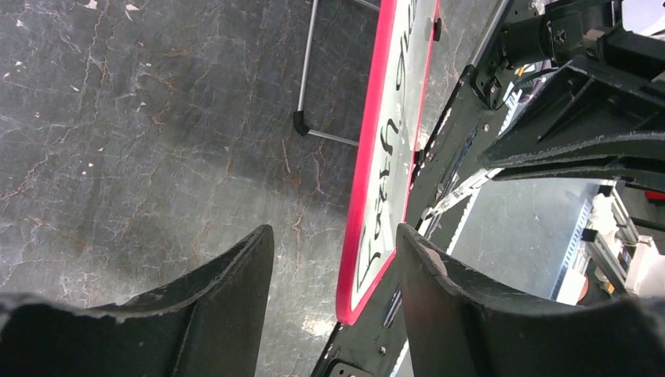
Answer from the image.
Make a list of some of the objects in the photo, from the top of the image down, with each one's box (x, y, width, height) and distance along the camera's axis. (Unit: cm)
metal rod frame: [612, 187, 27, 57]; 78.1 cm
metal rod frame: [583, 229, 44, 65]; 75.2 cm

